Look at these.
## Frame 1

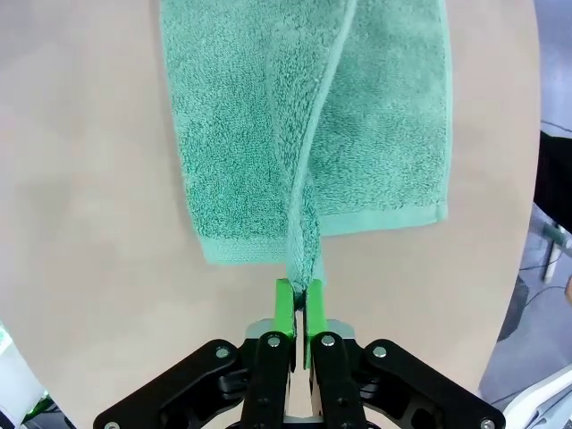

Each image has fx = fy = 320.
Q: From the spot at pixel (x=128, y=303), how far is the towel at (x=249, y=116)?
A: approximately 7.6 in
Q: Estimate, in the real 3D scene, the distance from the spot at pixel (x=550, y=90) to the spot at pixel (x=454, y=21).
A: approximately 57.0 in
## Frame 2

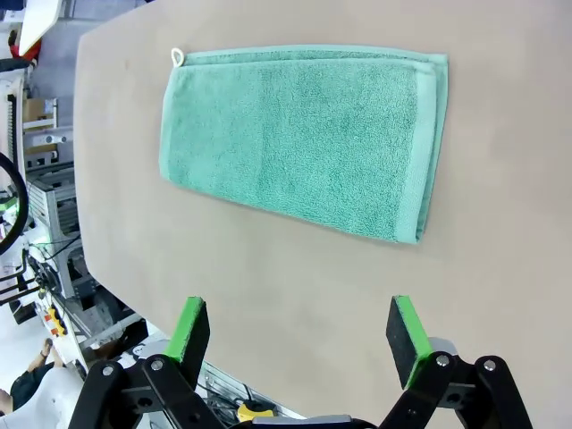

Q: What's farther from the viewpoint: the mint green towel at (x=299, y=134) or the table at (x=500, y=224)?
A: the mint green towel
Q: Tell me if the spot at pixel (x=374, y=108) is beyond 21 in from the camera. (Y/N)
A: N
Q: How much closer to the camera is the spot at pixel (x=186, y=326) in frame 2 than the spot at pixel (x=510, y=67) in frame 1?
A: 3.6 in
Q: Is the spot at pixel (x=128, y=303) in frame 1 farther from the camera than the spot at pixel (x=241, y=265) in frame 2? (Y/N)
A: N
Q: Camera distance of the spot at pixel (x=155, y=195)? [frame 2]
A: approximately 19.3 in
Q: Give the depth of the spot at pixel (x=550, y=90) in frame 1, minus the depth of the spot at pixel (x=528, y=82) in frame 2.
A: 33.1 in
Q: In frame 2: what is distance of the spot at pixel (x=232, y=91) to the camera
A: approximately 14.1 in
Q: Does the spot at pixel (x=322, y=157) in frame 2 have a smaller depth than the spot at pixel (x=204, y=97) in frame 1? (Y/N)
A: N
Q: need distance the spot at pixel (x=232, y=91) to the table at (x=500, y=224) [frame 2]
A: approximately 12.6 in
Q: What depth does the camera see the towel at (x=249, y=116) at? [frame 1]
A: approximately 8.2 in
